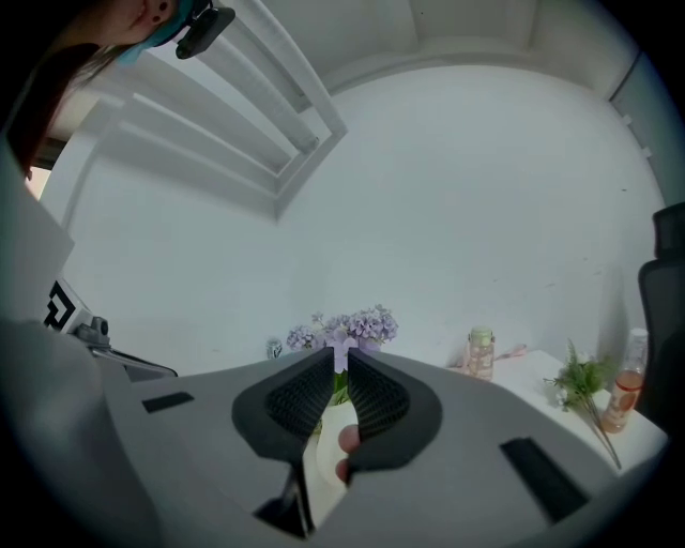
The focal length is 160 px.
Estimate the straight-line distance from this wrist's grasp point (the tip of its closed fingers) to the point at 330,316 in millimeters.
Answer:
663

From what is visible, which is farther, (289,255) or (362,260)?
(289,255)

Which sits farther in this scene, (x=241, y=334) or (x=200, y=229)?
(x=241, y=334)

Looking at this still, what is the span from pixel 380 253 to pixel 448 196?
14.95 inches

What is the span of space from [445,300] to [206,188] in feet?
3.64

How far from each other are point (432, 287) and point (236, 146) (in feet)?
4.09

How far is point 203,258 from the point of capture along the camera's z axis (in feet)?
1.71

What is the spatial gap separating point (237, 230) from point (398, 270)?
76.0 cm

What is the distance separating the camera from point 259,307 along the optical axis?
73.2 cm

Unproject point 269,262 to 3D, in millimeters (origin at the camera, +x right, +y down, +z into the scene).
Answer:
(-411, -47, 842)

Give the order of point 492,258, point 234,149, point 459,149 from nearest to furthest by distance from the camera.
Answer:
point 492,258
point 459,149
point 234,149

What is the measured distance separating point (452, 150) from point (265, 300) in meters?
1.16

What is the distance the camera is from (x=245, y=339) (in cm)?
62.3

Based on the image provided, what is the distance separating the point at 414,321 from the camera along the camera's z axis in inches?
23.61

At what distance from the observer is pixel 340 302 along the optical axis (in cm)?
73.1

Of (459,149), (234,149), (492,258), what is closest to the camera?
(492,258)

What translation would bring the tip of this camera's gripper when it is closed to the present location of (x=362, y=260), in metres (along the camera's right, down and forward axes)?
(0.087, -0.100, 0.597)

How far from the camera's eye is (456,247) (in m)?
0.55

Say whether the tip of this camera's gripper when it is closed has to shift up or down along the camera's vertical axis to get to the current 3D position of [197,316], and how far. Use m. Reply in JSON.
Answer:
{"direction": "down", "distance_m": 0.112}

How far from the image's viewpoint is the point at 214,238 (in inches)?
22.65

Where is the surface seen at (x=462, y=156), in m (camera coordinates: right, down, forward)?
(0.533, -0.515, 0.538)

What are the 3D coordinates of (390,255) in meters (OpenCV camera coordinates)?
(0.192, -0.067, 0.656)

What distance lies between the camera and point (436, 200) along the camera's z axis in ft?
1.93

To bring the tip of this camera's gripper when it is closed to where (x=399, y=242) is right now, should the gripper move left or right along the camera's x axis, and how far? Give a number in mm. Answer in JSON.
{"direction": "right", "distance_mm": 237}

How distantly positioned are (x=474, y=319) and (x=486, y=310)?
0.06m

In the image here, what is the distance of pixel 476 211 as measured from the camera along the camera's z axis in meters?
0.52

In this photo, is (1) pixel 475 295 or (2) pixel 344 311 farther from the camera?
(2) pixel 344 311
